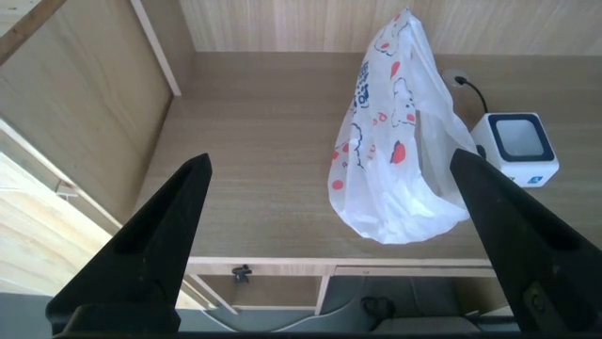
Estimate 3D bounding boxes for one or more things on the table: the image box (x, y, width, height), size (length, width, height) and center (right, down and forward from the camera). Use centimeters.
white plastic bag: [328, 8, 148, 236]; [33.7, 19.9, 16.4]; [16.4, -6.4, 47.9] cm

